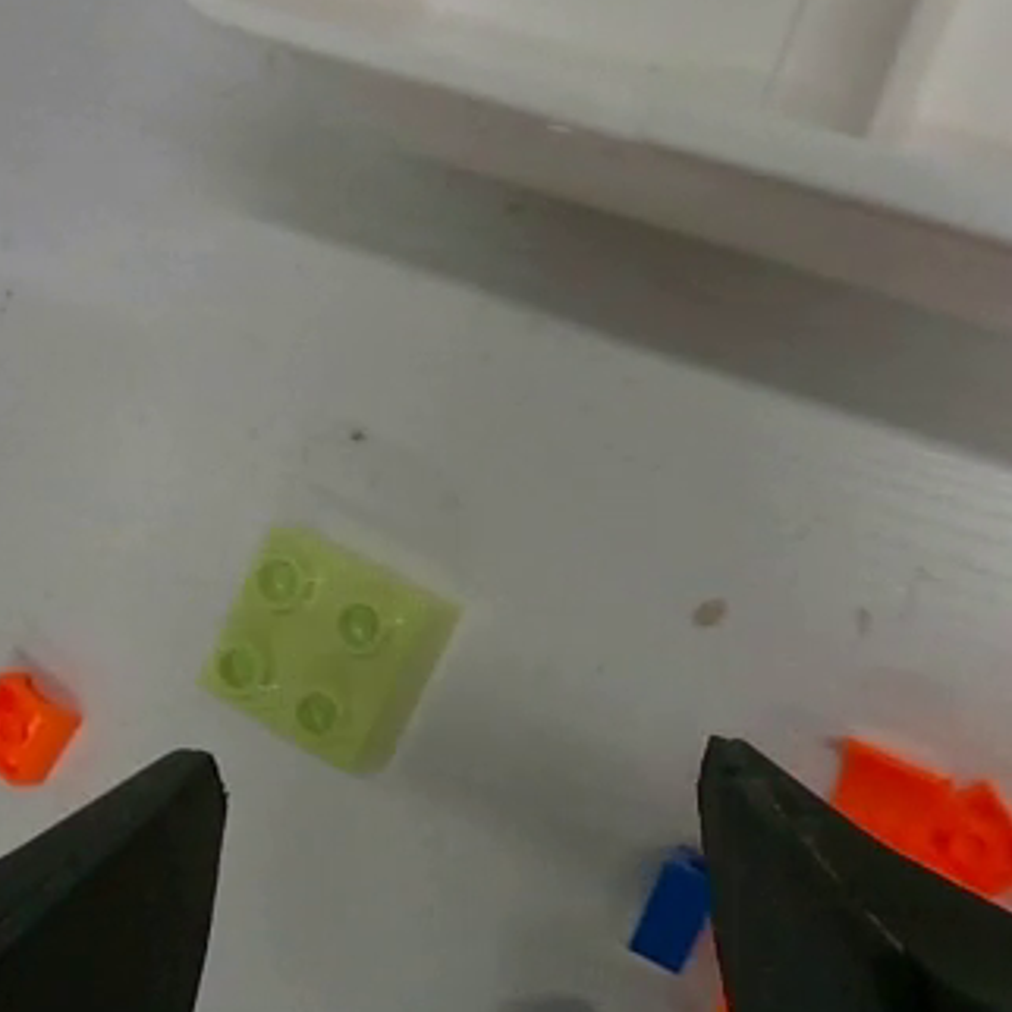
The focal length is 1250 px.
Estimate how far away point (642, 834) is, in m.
0.208
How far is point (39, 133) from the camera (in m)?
0.243
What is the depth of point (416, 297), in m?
0.222
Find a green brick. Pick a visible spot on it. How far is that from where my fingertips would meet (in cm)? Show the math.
Where the fingertips would meet: pixel (459, 773), depth ≈ 14.9 cm
Green brick: pixel (331, 642), depth ≈ 20.3 cm
Ahead = object depth − fingertip depth = 20.3 − 14.9 = 5.4 cm
Right of the fingertips ≈ -2.3 cm
Down from the fingertips ≈ -1.4 cm
Total distance = √(ahead² + right² + down²) = √(5.4² + (-2.3)² + (-1.4)²) = 6.0 cm
